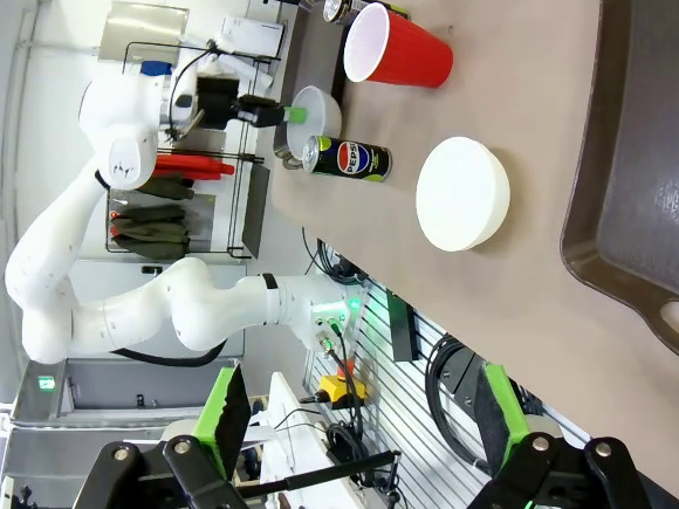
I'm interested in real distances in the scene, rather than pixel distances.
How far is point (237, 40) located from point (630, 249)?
364.6 centimetres

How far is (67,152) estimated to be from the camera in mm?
3129

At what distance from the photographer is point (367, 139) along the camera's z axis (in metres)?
0.647

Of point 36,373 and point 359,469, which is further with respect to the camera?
point 36,373

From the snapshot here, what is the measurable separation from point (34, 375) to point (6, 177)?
73.58 inches

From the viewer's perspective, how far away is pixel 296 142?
0.678 metres

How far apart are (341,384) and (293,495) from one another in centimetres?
52.6

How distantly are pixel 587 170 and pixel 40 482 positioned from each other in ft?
12.046

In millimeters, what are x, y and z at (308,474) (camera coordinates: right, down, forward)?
(-50, 341, 598)

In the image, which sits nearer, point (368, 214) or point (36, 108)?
point (368, 214)

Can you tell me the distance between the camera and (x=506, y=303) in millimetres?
399

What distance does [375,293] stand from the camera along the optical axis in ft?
2.904

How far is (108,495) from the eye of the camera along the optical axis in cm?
7.4

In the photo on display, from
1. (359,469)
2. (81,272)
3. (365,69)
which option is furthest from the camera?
(81,272)

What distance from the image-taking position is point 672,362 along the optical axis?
0.241 m

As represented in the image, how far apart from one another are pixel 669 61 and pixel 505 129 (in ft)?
0.622

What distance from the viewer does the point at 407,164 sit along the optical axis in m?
0.551

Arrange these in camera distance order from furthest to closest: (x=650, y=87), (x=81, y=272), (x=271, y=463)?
1. (x=81, y=272)
2. (x=271, y=463)
3. (x=650, y=87)

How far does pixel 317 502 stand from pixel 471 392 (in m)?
0.622

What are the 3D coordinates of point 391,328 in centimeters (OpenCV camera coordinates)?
(9.8, 14.0, 79.4)

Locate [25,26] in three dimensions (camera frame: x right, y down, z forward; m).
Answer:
(-2.629, -1.878, 2.453)

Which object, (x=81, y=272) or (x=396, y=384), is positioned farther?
(x=81, y=272)

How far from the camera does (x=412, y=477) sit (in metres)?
0.751
